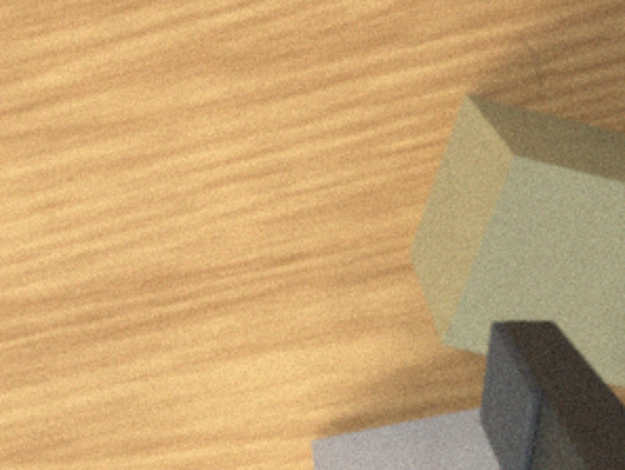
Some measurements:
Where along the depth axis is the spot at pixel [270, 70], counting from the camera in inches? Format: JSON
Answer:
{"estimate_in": 6.1}
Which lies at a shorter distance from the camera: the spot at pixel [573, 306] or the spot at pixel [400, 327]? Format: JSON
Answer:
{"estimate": "spot at pixel [573, 306]"}
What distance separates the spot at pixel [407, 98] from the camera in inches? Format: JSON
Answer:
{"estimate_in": 6.3}
